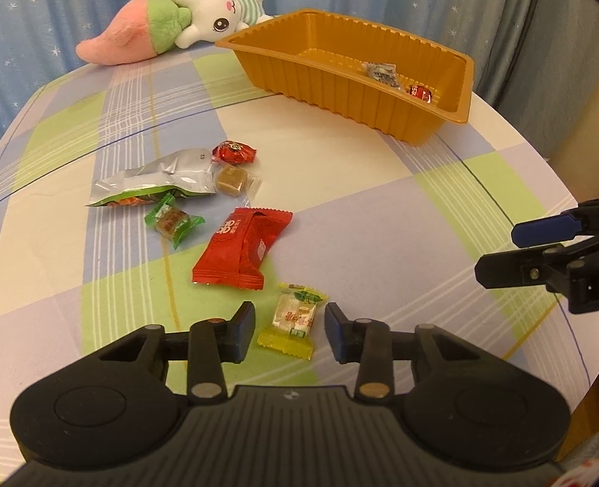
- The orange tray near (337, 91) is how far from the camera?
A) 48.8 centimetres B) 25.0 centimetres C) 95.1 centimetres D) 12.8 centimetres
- B
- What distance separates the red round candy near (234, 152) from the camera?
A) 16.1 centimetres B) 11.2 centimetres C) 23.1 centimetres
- C
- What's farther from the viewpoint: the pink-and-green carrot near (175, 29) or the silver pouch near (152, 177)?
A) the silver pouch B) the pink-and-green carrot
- B
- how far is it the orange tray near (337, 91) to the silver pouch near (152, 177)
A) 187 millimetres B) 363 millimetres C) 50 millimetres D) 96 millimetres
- A
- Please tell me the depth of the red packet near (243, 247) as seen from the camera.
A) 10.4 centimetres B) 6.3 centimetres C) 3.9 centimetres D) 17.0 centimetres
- D
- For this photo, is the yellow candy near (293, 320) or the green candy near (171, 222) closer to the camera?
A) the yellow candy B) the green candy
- A
